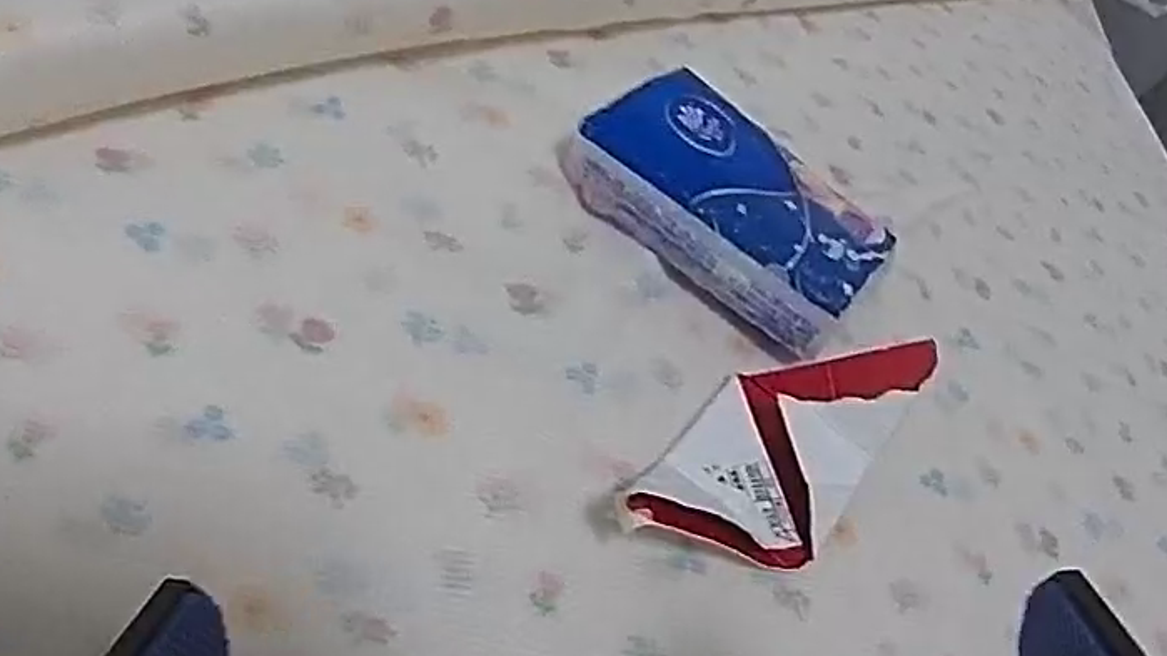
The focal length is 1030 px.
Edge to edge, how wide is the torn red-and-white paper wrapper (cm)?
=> 3.6cm.
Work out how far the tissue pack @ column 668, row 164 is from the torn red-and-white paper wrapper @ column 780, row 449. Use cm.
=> 6.9cm.
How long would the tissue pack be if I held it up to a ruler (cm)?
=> 7.2cm.
